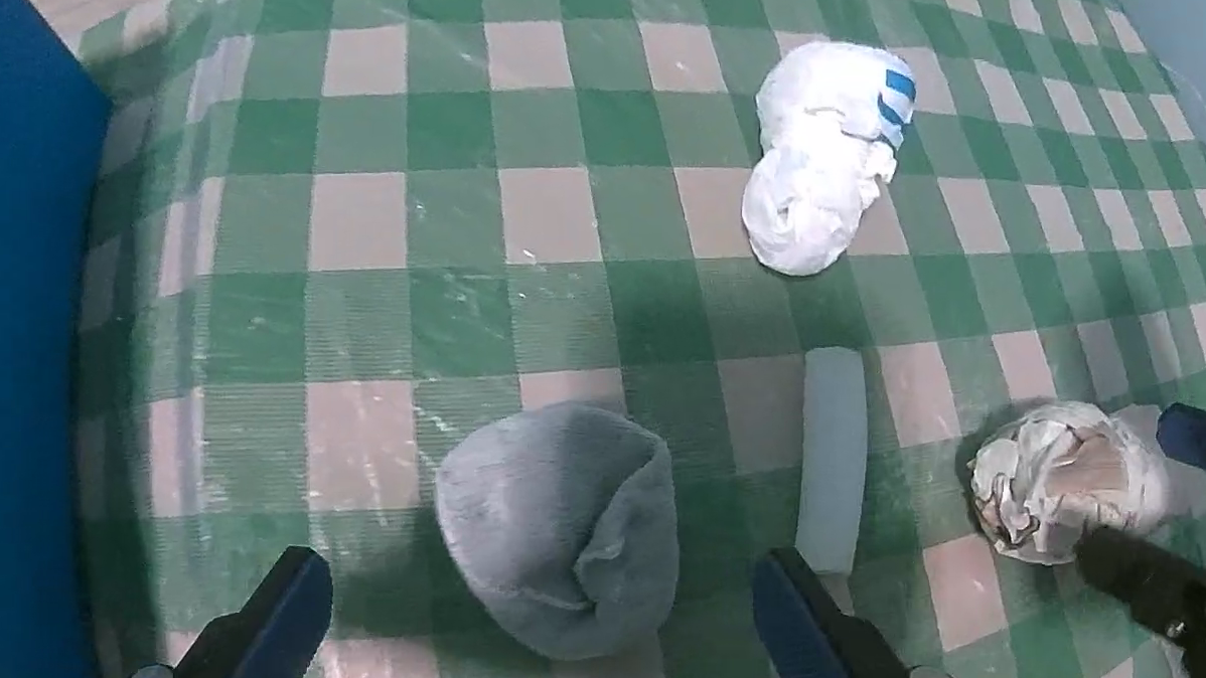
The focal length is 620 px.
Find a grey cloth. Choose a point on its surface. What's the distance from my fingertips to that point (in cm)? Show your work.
Where the fingertips would meet: pixel (538, 546), depth ≈ 13.1 cm
Grey cloth: pixel (556, 504), depth ≈ 12.2 cm
Ahead = object depth - fingertip depth = 12.2 - 13.1 = -0.9 cm
Right of the fingertips ≈ 0.4 cm
Down from the fingertips ≈ -1.1 cm
Distance = √(ahead² + right² + down²) = √((-0.9)² + 0.4² + (-1.1)²) = 1.5 cm
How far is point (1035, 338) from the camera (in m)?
0.191
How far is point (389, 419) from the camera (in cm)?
16.5
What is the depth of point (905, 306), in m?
0.193
